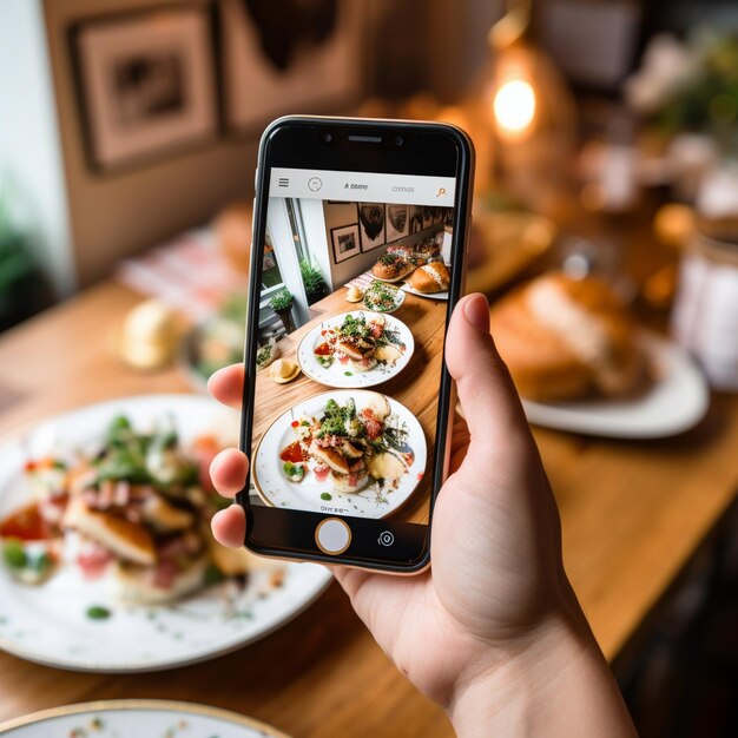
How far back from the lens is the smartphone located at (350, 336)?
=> Roughly 400 mm.
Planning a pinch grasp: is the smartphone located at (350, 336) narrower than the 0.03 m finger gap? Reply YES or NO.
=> NO.
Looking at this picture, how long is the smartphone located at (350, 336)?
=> Roughly 140 mm.
